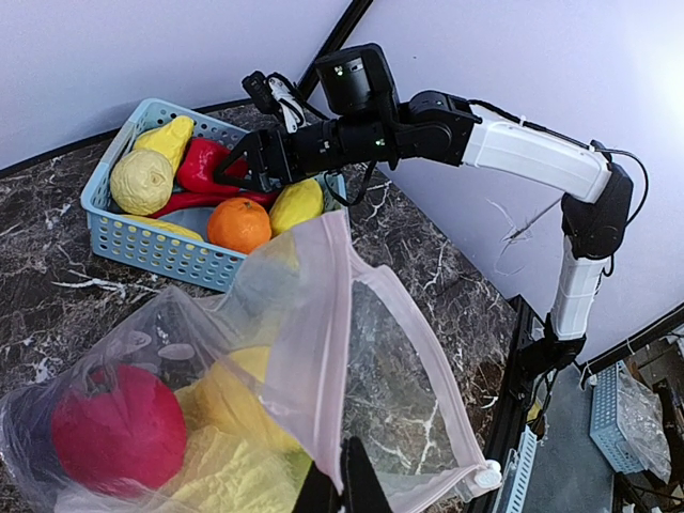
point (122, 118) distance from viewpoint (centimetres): 46.2
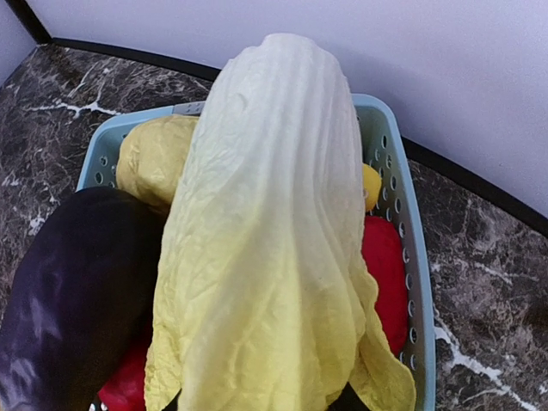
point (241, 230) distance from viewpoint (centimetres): 7.4
